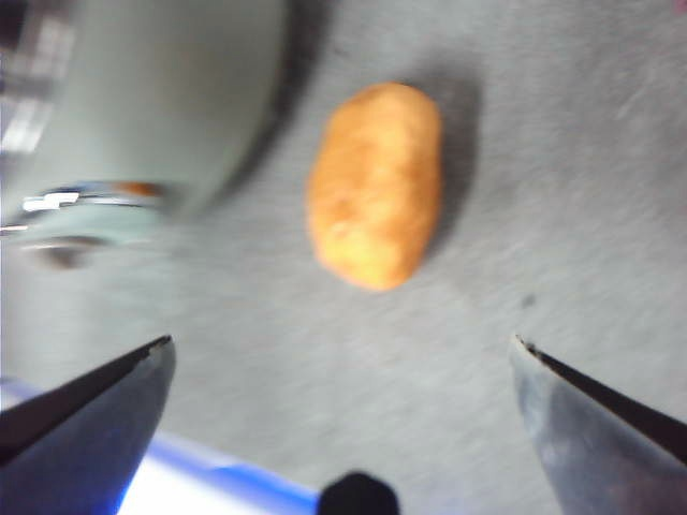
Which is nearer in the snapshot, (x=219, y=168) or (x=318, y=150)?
(x=219, y=168)

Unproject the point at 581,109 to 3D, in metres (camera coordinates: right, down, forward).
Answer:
(0.101, -0.064, 0.214)

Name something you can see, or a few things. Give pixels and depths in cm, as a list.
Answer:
- potato (376,186): 21.1 cm

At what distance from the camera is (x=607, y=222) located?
0.693 feet

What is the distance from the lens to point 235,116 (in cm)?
25.0

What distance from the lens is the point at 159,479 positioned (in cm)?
8.6

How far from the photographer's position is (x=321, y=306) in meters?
0.290

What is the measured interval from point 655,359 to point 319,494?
20.2 centimetres

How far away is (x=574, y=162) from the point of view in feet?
0.711

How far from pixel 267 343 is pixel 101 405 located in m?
0.240

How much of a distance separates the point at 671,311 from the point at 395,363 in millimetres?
131

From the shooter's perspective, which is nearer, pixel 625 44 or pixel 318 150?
pixel 625 44

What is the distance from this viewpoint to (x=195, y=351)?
0.344 meters

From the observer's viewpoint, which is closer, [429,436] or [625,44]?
[625,44]

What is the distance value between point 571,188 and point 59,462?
214 millimetres

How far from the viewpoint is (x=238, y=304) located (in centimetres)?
32.3

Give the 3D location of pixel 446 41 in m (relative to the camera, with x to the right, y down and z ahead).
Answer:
(0.047, -0.108, 0.244)

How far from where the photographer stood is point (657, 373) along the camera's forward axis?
0.672 ft
